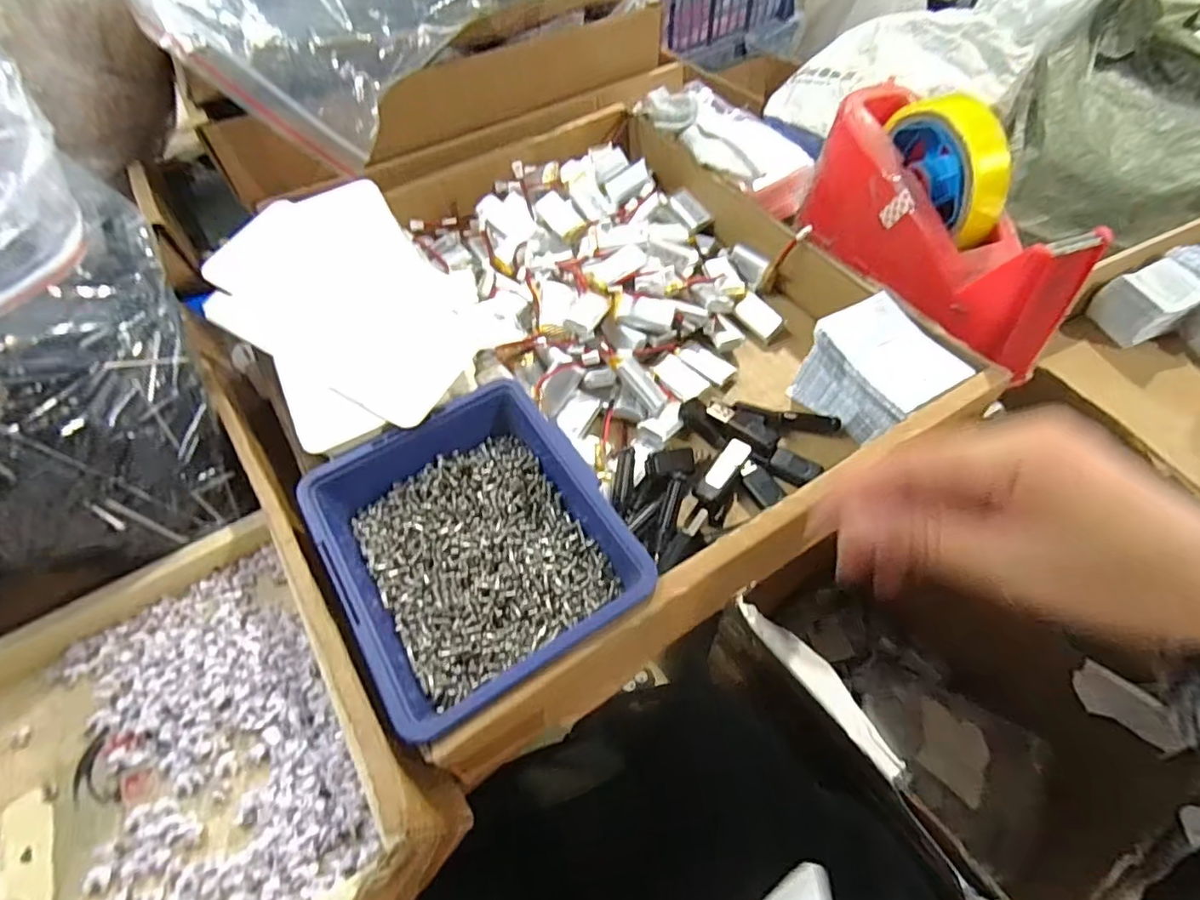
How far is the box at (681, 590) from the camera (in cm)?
36.2
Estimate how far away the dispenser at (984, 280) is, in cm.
36.4
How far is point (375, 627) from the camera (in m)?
0.260
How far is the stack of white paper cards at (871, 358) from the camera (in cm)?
34.7
